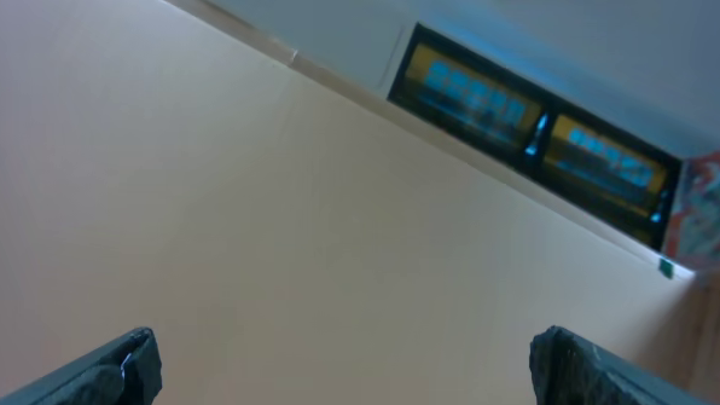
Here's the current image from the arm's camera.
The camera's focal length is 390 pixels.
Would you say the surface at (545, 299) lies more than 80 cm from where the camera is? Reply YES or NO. NO
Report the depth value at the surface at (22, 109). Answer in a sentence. The camera is separated from the surface at (22, 109) by 54.6 cm.
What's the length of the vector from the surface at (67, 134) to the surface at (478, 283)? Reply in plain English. Straight-line distance, the surface at (67, 134) to the surface at (478, 283): 64.8 cm.
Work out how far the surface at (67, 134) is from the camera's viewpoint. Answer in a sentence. Seen from the camera, the surface at (67, 134) lies at a depth of 55.4 cm.
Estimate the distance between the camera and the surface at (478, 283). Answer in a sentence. Relative to the camera, the surface at (478, 283) sits at a depth of 60.9 cm.
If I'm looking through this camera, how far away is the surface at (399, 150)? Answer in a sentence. Looking through the camera, the surface at (399, 150) is about 61.5 cm away.
